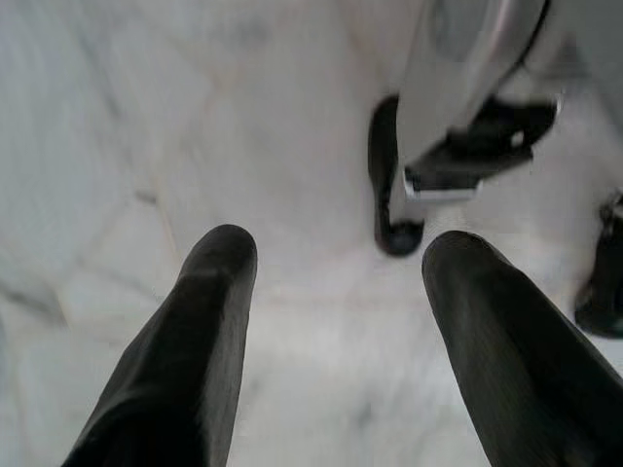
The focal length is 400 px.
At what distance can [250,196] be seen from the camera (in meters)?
0.547

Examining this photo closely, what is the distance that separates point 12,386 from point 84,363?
131 millimetres

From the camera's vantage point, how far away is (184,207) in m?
0.556

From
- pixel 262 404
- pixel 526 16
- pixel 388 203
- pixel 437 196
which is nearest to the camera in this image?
pixel 526 16

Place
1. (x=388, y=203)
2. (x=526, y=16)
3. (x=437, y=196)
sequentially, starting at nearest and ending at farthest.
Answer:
1. (x=526, y=16)
2. (x=437, y=196)
3. (x=388, y=203)

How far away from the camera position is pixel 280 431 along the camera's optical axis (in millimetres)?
583

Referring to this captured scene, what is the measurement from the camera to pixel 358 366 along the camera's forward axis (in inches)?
22.14

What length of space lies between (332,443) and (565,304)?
1.257 feet

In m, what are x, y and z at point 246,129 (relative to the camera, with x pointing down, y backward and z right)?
(-0.145, -0.534, -0.095)

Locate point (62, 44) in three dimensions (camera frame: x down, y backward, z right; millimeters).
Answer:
(-267, -538, -352)

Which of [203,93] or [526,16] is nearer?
[526,16]

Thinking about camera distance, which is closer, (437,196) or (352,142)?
(437,196)

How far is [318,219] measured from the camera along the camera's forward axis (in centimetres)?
54.1

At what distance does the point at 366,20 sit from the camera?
19.65 inches

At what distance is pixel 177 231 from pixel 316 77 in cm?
28.6

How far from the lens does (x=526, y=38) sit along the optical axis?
0.151 m

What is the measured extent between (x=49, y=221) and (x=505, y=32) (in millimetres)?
634

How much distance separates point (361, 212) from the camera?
1.752 ft

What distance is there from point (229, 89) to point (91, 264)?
323mm

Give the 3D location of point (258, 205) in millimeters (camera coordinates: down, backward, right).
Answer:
(-43, -548, -81)

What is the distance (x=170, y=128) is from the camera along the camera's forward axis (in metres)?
0.543

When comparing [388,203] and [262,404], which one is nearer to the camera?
[388,203]

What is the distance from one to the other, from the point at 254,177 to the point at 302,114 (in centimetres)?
10.7
